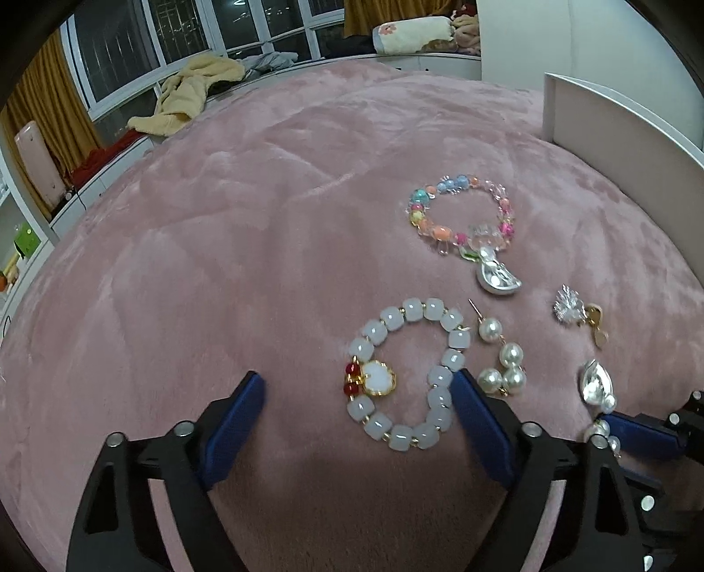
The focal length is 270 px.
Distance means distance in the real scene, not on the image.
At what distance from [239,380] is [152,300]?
92mm

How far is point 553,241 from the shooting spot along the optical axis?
0.13m

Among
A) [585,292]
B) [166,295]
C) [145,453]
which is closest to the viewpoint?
[145,453]

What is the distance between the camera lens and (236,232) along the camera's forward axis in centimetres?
15.7

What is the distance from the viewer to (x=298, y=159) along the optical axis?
0.20 m

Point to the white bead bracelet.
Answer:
(407, 374)

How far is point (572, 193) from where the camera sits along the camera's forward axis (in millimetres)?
154

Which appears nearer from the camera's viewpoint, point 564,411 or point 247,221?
point 564,411

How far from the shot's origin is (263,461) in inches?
3.46

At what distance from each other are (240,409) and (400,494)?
0.214ft

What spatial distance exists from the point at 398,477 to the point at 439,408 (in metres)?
0.03

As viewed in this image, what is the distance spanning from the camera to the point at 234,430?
80mm

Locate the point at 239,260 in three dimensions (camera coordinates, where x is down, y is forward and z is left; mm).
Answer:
(-24, 144, 66)

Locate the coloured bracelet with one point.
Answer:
(460,216)

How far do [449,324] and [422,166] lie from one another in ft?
0.44

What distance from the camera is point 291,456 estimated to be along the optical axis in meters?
0.09

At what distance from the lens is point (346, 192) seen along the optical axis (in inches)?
6.80

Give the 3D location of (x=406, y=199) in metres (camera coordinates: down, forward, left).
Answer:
(-0.067, 0.163, -0.034)

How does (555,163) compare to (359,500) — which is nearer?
(359,500)
